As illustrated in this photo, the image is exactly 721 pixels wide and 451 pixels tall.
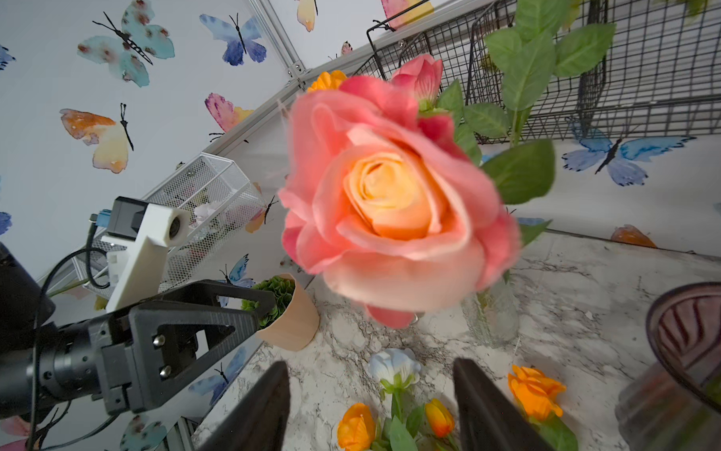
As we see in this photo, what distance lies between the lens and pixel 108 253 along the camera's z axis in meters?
0.208

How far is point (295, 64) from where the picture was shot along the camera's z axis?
0.665 m

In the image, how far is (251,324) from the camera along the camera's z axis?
0.196 meters

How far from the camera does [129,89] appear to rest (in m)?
0.512

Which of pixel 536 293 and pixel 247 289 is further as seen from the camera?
pixel 536 293

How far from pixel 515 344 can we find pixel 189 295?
45.1 centimetres

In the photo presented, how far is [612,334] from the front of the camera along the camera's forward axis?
37.1cm

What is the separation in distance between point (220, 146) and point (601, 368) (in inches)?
29.78

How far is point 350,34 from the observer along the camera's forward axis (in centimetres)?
54.2

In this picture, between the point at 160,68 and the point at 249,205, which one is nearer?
the point at 249,205

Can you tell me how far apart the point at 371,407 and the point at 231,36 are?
0.763 m

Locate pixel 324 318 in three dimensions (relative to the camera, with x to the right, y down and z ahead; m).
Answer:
(-0.083, 0.205, 0.632)

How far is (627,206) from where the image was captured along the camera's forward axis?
42.4 cm

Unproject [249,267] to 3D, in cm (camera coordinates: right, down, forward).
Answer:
(-29.0, 10.2, 70.2)

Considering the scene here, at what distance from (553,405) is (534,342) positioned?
0.345 feet

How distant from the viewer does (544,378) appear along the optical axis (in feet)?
1.088

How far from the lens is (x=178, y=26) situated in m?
0.542

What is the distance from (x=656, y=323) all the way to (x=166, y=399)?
35.7 centimetres

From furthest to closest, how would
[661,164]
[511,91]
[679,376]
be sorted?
[661,164] > [511,91] > [679,376]

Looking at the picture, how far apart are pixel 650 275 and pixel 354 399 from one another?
509 mm

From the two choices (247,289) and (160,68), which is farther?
(160,68)

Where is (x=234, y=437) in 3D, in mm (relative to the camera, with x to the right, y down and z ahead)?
(-30, 47, 64)

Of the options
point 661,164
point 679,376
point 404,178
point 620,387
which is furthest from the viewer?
point 661,164
